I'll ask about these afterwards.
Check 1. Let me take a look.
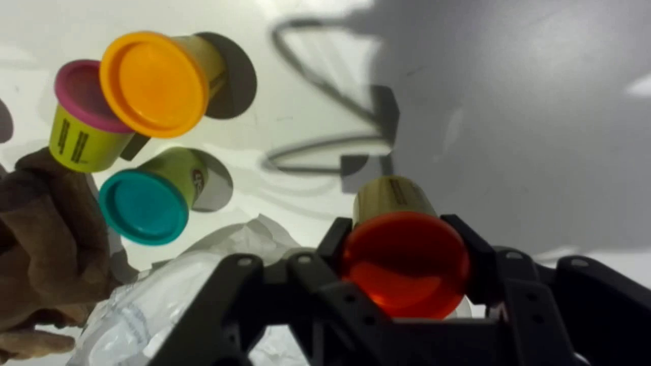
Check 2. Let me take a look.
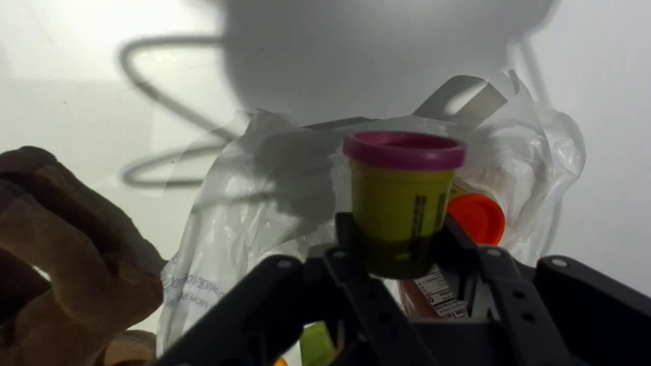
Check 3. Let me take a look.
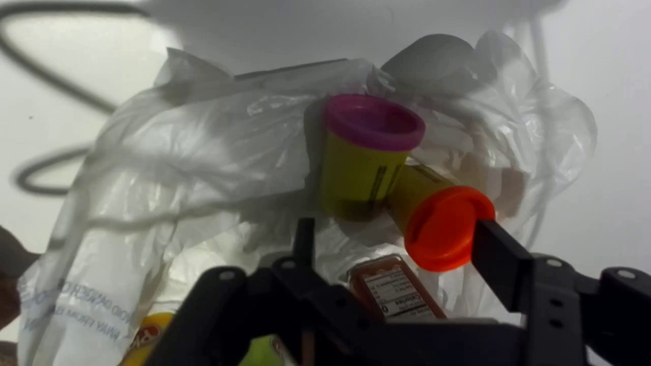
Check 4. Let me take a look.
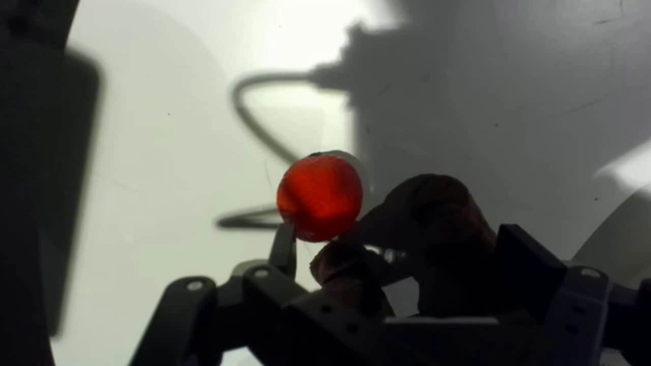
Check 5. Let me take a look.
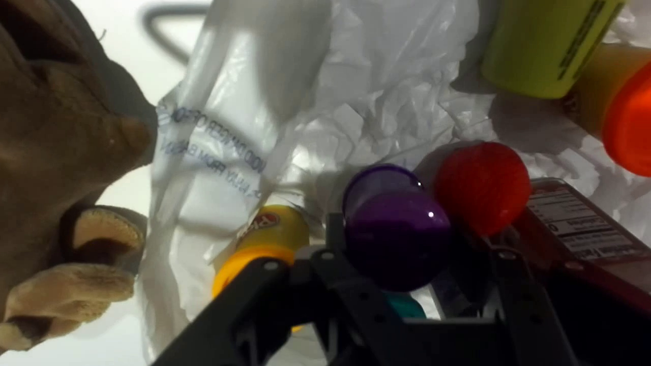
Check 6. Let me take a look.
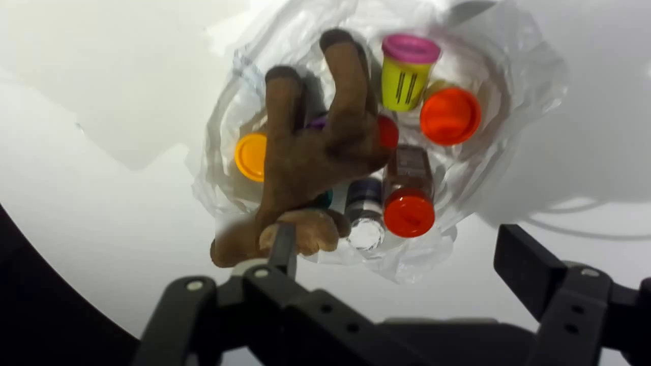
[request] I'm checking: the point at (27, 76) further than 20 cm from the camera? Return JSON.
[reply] {"value": true}
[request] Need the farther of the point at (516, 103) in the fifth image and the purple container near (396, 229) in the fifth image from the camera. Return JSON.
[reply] {"value": "point at (516, 103) in the fifth image"}
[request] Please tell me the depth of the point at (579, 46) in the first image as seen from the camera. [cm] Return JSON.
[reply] {"value_cm": 20.3}
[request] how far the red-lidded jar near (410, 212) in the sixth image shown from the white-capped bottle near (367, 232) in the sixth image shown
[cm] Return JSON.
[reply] {"value_cm": 6.1}
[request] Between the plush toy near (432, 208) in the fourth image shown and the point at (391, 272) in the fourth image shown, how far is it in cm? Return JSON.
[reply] {"value_cm": 5.6}
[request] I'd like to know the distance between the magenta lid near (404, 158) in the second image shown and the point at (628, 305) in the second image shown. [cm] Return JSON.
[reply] {"value_cm": 7.4}
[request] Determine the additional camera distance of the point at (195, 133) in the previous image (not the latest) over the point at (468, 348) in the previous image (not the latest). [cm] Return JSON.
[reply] {"value_cm": 5.6}
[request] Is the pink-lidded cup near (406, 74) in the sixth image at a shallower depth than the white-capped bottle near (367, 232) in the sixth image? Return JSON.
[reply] {"value": true}
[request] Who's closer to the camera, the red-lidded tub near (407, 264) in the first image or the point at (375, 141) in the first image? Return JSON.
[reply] {"value": "red-lidded tub near (407, 264) in the first image"}
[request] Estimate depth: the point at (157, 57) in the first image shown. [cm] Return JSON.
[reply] {"value_cm": 18.1}
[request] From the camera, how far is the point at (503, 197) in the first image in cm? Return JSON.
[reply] {"value_cm": 25.5}
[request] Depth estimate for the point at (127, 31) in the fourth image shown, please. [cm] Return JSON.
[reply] {"value_cm": 20.1}
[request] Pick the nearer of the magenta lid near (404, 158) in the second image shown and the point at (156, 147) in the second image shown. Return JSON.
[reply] {"value": "magenta lid near (404, 158) in the second image shown"}
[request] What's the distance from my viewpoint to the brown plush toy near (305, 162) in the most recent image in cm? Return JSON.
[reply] {"value_cm": 28.7}
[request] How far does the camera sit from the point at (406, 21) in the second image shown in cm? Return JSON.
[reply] {"value_cm": 24.1}
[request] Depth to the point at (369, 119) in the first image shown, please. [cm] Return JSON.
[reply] {"value_cm": 23.7}
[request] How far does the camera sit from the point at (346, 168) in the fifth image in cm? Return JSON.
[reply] {"value_cm": 19.9}
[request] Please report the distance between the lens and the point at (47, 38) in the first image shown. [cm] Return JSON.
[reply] {"value_cm": 23.1}
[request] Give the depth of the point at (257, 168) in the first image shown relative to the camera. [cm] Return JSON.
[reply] {"value_cm": 26.4}
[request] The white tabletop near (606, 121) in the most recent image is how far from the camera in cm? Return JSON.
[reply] {"value_cm": 36.7}
